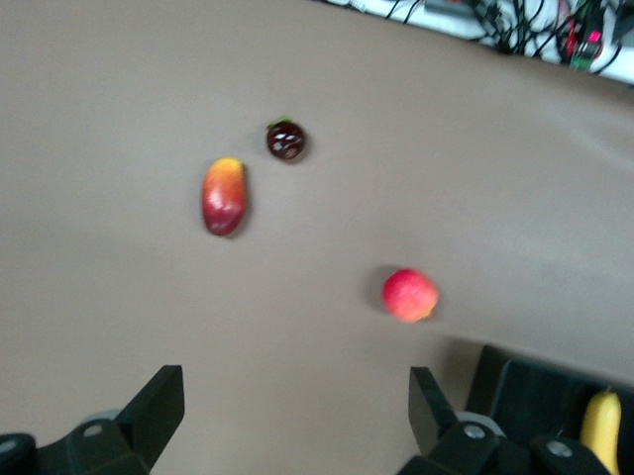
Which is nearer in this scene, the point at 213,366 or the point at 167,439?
the point at 167,439

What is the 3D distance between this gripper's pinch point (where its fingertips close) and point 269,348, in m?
0.483

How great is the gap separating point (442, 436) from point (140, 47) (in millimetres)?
723

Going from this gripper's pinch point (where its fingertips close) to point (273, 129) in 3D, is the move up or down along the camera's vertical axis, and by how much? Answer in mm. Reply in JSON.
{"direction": "up", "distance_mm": 230}

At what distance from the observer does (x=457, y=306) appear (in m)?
0.608

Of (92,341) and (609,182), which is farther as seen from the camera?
(92,341)

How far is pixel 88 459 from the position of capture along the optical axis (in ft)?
0.297

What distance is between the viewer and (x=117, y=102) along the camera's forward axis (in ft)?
2.078

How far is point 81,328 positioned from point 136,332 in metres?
0.096

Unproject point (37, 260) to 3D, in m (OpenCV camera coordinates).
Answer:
(-0.481, 0.032, 0.647)

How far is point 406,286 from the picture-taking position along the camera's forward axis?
0.546 m

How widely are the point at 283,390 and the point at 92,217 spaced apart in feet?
1.414

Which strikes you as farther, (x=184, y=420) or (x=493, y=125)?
(x=184, y=420)

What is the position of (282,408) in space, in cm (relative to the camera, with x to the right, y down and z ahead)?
(-6.1, 27.4, 62.9)

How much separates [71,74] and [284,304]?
52.3 cm

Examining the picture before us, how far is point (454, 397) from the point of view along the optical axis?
612mm

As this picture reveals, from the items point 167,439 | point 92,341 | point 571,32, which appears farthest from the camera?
point 92,341

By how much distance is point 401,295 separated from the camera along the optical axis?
1.792 ft

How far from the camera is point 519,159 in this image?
59.7 cm

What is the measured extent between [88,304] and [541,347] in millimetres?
745

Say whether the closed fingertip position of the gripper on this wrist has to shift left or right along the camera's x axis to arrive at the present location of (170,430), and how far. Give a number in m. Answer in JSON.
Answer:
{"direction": "left", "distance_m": 0.045}

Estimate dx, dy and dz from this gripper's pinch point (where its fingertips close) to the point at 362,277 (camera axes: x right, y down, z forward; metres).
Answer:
(0.077, -0.005, 0.452)

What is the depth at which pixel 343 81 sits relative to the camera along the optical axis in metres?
0.611

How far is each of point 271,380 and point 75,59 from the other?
62.6 centimetres

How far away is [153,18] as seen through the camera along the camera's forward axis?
2.057ft

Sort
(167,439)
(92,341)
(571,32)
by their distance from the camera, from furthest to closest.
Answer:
(92,341), (571,32), (167,439)

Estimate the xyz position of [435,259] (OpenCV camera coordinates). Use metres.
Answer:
(0.182, 0.029, 0.608)
